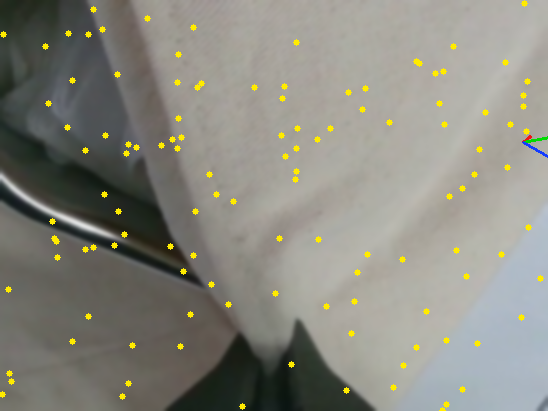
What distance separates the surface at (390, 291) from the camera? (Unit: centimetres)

About 18.1 centimeters

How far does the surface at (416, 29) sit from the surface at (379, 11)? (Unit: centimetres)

About 1.5 centimeters

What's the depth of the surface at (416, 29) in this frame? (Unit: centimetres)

About 15.1 centimeters

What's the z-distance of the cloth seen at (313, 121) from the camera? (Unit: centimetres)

About 13.6 centimeters

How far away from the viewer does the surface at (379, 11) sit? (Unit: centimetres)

About 14.0 centimeters

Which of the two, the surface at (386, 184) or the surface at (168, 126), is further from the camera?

The surface at (386, 184)

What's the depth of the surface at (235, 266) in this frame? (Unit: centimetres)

About 12.9 centimeters

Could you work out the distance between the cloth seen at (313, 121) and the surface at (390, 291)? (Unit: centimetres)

About 6.9 centimeters

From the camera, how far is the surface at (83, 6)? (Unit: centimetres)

About 13.1 centimeters

